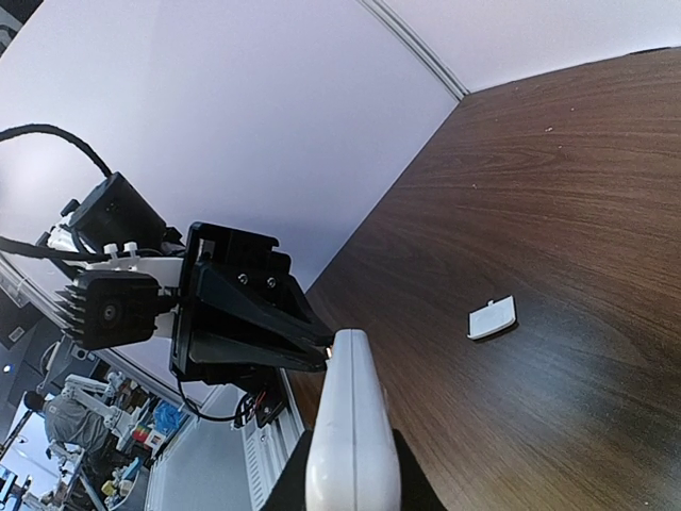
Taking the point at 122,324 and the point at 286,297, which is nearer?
the point at 122,324

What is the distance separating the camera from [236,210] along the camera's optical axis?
2.340 ft

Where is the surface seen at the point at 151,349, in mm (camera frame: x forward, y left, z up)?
(716, 439, -217)

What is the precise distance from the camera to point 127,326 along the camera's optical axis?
0.153m

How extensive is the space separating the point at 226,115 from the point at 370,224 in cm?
37.1

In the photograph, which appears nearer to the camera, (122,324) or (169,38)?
(122,324)

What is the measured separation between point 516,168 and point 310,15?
57.5 cm

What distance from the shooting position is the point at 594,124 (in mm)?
359

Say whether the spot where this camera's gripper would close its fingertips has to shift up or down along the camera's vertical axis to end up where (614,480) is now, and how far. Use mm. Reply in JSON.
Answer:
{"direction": "down", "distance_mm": 84}

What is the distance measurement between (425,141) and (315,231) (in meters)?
0.339

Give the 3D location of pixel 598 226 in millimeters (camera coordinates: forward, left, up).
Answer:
(280, -236, 25)

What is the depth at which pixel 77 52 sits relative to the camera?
1.779ft

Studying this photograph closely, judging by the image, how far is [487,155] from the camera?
524 mm

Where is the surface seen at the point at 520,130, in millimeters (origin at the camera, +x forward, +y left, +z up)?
(488, -268, 189)

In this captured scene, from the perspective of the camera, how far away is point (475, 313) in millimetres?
342

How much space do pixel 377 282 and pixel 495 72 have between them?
1.742ft

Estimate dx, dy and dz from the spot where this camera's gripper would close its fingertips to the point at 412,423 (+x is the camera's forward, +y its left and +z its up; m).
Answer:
(0.221, -0.061, -0.106)

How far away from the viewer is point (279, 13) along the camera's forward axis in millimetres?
665

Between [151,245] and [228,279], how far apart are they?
100 millimetres

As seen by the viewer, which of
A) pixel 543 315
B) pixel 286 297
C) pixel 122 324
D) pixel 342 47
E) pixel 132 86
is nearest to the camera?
pixel 122 324

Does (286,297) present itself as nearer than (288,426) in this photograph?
Yes

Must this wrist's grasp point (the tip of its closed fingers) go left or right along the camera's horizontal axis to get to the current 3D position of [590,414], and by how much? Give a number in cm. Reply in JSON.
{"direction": "right", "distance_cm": 16.5}

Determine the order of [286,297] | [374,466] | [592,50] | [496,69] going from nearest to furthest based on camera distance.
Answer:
[374,466] → [286,297] → [592,50] → [496,69]

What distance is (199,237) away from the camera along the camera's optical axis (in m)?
0.203

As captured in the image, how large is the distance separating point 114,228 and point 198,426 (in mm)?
679

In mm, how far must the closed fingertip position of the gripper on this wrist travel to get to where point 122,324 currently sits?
126

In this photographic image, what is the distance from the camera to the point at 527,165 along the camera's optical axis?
1.397ft
